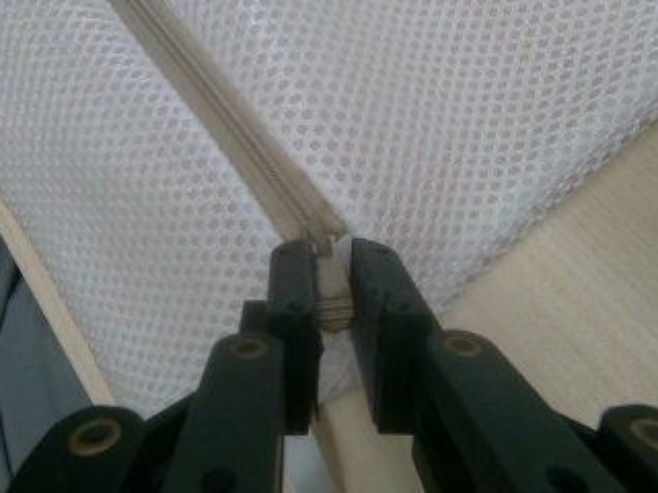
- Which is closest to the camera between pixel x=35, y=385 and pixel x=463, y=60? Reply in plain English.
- Pretty sure it's pixel x=463, y=60.
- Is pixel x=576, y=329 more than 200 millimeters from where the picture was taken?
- Nope
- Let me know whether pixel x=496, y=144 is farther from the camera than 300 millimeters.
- Nope
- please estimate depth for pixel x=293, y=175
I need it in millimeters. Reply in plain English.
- I'd estimate 118 millimeters.
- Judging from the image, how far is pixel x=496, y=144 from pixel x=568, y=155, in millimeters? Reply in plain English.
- Roughly 21 millimeters in a straight line.
